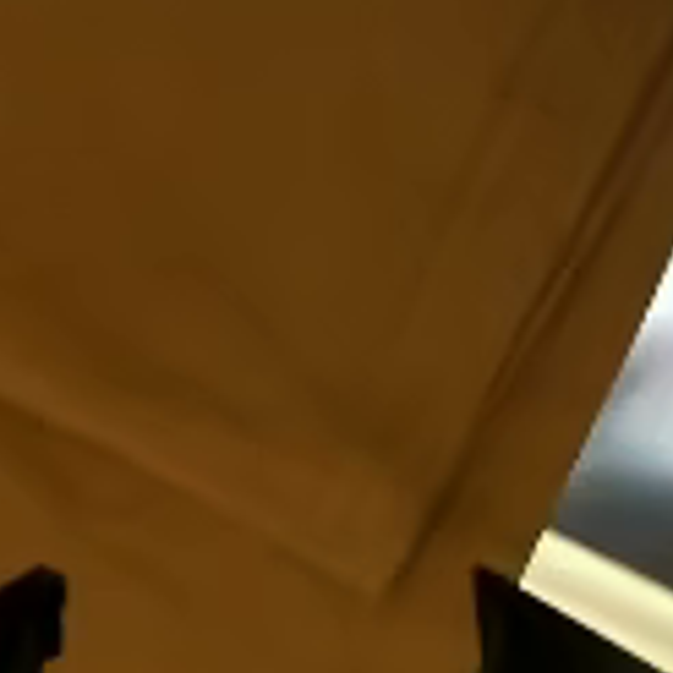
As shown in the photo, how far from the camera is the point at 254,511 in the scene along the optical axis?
258mm

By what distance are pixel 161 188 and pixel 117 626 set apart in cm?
9.9

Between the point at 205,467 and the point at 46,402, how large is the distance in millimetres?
37

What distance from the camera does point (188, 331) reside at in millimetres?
250

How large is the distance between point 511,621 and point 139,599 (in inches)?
5.56

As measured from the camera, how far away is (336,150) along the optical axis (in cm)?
23.5

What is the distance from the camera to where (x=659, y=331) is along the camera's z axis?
0.238m

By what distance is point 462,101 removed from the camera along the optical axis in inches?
9.00

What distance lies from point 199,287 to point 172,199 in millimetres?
18

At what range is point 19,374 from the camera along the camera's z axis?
0.259 meters

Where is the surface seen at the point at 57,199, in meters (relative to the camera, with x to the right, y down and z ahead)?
(-0.055, -0.027, 0.247)

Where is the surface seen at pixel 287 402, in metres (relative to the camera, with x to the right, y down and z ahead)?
(-0.010, 0.013, 0.249)

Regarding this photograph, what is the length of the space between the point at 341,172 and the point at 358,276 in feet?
0.065

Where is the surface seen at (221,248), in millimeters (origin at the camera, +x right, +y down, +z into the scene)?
(-22, -17, 244)

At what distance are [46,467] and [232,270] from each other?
63mm

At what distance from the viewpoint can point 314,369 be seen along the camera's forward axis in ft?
0.808

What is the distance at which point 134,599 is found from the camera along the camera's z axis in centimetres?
27.0

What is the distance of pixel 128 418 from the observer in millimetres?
257
